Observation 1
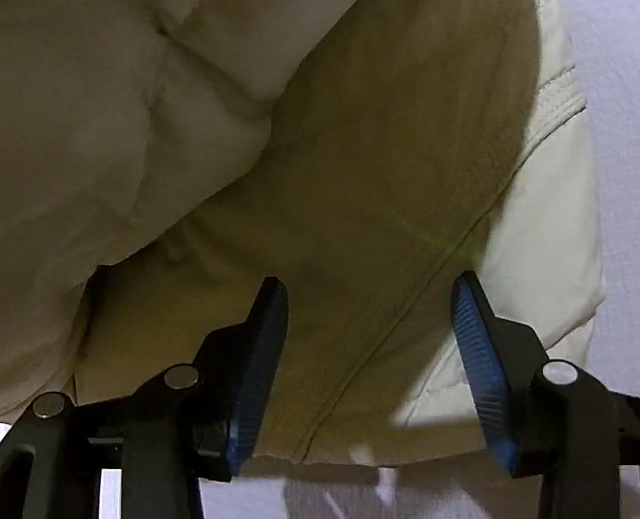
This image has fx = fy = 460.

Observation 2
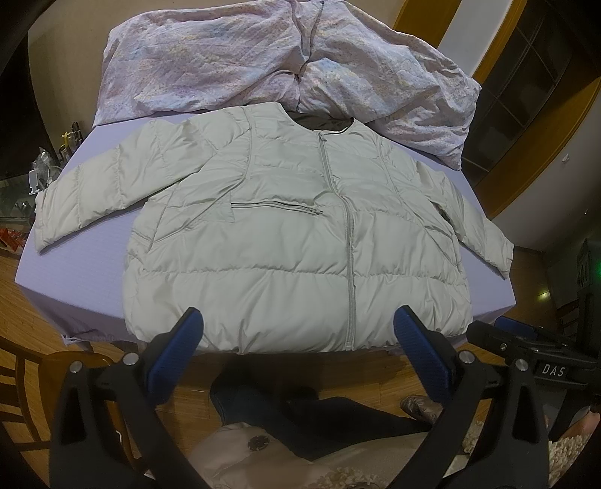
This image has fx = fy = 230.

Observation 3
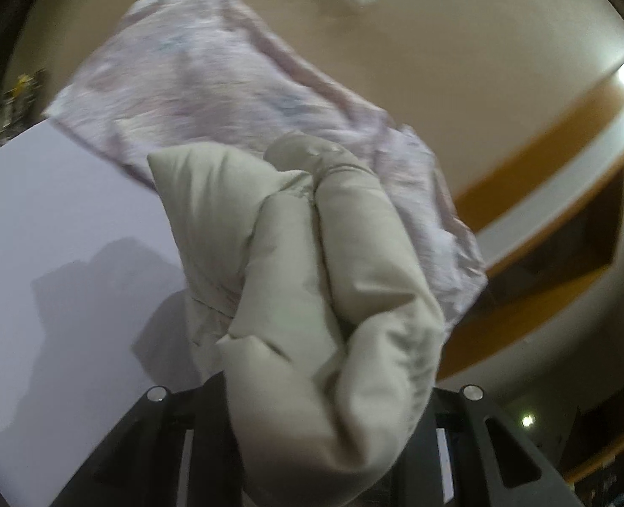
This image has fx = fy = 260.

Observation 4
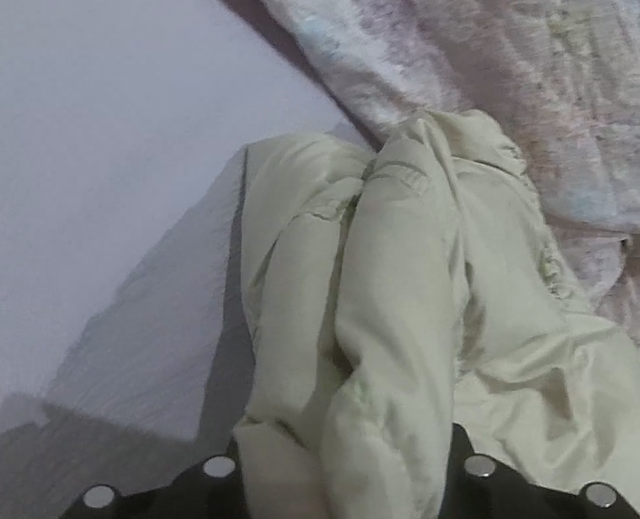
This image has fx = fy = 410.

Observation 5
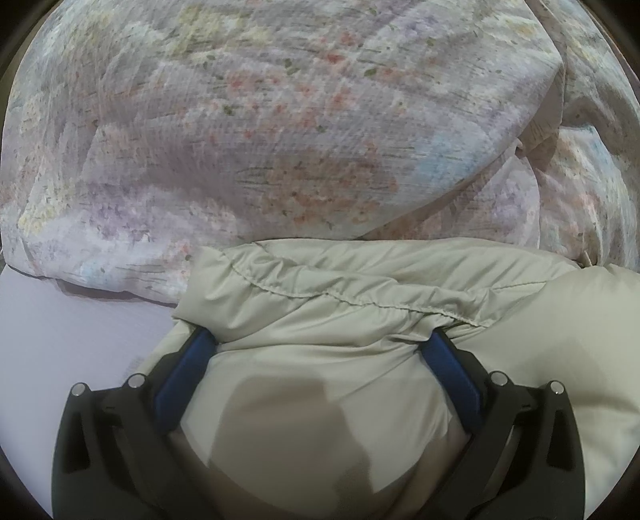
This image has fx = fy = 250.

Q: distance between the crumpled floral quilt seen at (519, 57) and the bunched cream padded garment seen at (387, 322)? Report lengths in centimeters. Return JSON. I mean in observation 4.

{"value_cm": 19.9}

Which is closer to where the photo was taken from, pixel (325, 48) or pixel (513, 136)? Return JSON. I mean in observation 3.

{"value": "pixel (325, 48)"}

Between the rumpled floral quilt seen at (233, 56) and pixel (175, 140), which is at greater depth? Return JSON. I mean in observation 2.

{"value": "rumpled floral quilt seen at (233, 56)"}

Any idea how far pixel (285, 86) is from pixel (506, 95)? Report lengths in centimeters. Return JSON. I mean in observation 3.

{"value_cm": 53.2}

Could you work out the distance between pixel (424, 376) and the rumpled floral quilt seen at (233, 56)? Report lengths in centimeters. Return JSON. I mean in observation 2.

{"value_cm": 64.4}

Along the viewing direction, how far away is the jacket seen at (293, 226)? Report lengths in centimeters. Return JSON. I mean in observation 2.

{"value_cm": 30.2}

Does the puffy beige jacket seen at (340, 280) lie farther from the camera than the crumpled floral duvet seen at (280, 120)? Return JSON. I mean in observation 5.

{"value": true}

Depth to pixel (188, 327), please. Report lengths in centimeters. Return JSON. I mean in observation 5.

{"value_cm": 9.8}

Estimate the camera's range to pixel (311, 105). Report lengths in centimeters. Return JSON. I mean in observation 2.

{"value_cm": 52.1}

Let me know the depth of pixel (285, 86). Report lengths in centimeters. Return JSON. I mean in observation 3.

{"value_cm": 34.3}

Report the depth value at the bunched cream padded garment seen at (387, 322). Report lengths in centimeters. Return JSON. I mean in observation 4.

{"value_cm": 8.4}

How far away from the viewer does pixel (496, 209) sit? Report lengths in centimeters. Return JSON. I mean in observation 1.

{"value_cm": 12.9}

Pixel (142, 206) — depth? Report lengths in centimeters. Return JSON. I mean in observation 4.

{"value_cm": 14.6}

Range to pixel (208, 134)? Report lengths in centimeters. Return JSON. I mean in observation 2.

{"value_cm": 39.5}

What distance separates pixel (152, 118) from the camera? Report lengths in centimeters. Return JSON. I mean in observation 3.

{"value_cm": 29.6}

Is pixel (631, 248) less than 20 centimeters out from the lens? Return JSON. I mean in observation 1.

{"value": true}

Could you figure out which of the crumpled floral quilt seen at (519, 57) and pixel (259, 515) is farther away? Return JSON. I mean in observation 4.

{"value": "crumpled floral quilt seen at (519, 57)"}

